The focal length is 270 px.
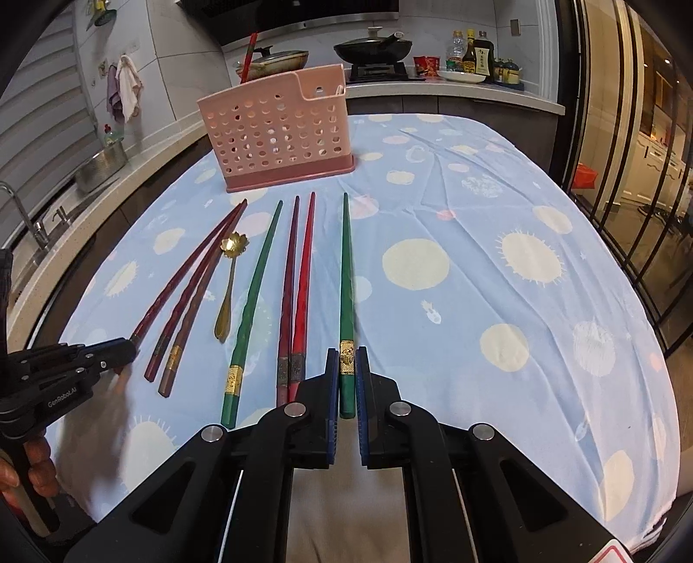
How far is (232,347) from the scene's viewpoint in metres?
0.170

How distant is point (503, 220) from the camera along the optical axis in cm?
22.7

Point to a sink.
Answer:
(30, 268)

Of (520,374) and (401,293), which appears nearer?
(520,374)

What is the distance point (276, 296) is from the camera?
197mm

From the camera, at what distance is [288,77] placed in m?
0.225

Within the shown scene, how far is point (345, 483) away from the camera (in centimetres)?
10.8

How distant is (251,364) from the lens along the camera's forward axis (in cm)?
16.1

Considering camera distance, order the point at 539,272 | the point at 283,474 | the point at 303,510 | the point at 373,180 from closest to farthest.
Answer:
the point at 283,474, the point at 303,510, the point at 539,272, the point at 373,180

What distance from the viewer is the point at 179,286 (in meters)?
0.221

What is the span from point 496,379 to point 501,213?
181 millimetres

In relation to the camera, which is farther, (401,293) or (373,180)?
(373,180)

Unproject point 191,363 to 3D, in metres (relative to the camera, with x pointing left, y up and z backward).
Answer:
(0.112, -0.052, -0.164)

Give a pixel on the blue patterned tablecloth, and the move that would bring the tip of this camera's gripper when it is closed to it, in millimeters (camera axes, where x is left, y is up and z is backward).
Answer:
(476, 260), offset (-101, 61, -68)

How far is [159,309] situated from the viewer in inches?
8.02

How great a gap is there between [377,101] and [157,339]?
88.1cm

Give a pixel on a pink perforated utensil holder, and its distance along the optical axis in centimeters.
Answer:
(277,134), 28.2 centimeters

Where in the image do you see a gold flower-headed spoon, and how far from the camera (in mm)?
(229, 276), 219 mm

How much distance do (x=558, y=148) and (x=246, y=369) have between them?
124.8 cm

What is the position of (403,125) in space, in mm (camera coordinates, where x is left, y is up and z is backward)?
(-108, 328, -454)

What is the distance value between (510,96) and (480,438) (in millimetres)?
1042
